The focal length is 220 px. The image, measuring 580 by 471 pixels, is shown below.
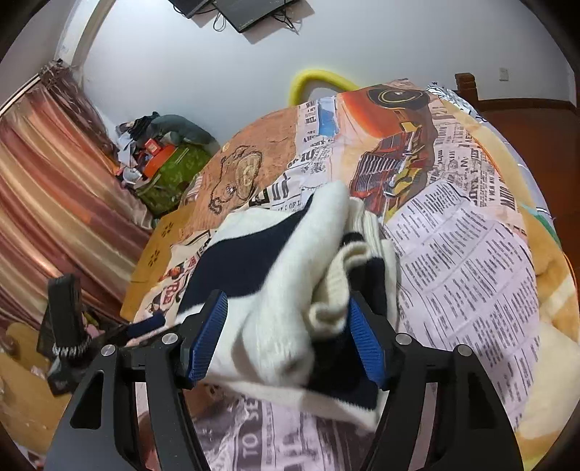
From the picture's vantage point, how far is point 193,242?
1.898 ft

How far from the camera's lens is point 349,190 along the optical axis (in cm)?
27.0

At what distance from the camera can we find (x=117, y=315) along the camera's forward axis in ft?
4.15

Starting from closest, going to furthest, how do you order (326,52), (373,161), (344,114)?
(373,161), (344,114), (326,52)

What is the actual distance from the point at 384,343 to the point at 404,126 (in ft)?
1.38

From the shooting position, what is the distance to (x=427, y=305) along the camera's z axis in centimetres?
15.0

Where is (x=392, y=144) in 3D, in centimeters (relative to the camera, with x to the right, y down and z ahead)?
(19.5, -17.3, 33.6)

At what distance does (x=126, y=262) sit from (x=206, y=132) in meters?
1.17

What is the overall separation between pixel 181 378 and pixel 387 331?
8.1 cm

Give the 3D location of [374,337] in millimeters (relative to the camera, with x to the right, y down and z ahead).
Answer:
(36, 38, 77)

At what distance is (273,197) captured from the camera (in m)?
0.39

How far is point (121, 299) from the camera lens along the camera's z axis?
131.9 cm

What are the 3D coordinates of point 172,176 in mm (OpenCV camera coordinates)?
(-762, -445, 1365)

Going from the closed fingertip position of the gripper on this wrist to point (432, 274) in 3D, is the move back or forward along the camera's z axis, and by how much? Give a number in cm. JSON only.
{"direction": "forward", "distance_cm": 3.3}

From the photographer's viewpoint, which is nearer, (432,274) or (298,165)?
(432,274)

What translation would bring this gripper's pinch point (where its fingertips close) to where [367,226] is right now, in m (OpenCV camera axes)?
(0.070, -0.049, 0.048)

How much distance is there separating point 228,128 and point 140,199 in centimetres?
97.0

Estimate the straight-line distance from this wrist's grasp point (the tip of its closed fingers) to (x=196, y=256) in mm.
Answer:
428

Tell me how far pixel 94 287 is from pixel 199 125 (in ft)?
4.76

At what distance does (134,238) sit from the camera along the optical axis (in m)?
1.50

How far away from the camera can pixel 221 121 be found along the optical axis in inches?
55.60

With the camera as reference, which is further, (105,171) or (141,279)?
(105,171)

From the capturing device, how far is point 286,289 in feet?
0.39

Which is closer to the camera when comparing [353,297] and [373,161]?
[353,297]

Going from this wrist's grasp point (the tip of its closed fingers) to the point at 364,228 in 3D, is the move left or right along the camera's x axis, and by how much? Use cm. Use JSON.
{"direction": "right", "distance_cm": 6.7}

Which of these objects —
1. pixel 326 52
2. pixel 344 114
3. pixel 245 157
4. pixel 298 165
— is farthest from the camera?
pixel 326 52

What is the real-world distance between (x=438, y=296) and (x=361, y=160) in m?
0.21
